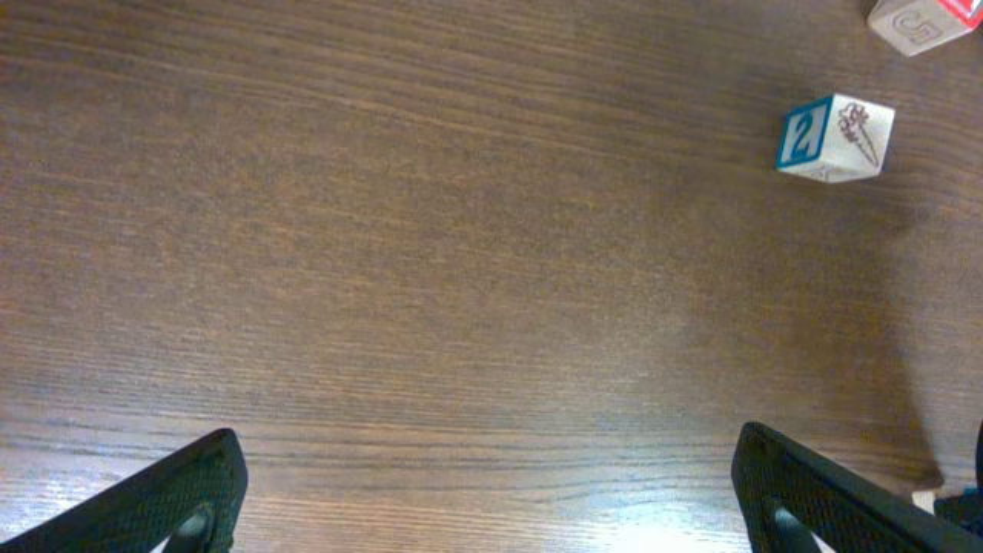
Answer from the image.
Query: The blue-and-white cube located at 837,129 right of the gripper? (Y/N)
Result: Y
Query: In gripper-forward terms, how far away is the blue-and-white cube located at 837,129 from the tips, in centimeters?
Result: 15
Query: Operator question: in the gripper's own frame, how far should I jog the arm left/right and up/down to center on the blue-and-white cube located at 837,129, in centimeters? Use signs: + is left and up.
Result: (-15, 4)
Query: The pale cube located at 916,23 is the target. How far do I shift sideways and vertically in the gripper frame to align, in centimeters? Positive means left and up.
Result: (-20, 8)
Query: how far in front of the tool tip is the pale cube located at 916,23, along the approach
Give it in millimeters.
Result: 190
